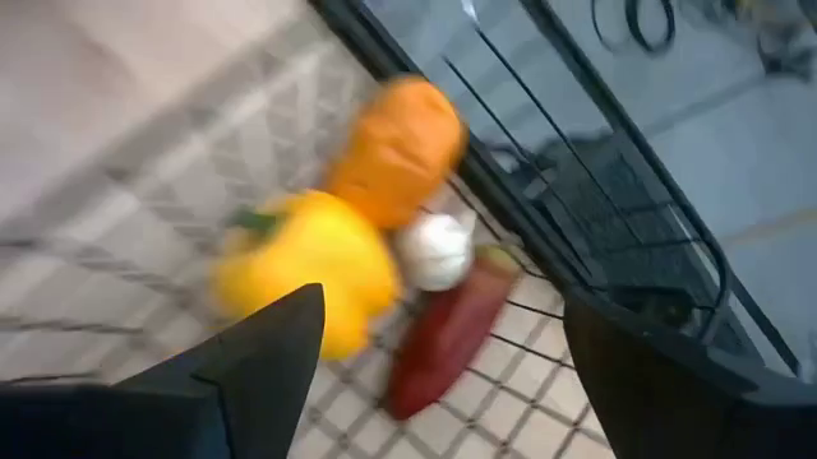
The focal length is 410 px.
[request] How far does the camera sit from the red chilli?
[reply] 24.3 cm.
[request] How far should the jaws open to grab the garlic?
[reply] 4.3 cm.
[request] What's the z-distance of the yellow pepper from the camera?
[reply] 17.7 cm.
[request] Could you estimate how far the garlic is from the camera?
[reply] 22.6 cm.
